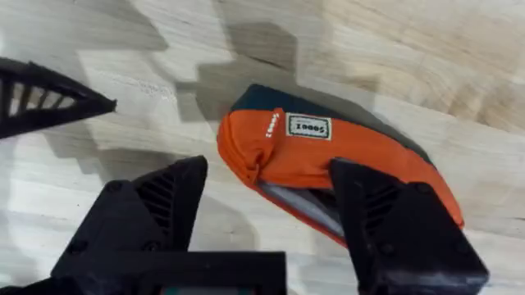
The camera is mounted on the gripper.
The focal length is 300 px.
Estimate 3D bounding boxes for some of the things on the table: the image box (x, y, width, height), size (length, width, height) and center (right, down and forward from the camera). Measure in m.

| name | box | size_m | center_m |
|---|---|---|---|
| orange pencil case | [217, 84, 246, 162] | [0.197, 0.064, 0.103] | [0.063, 0.011, 0.245] |

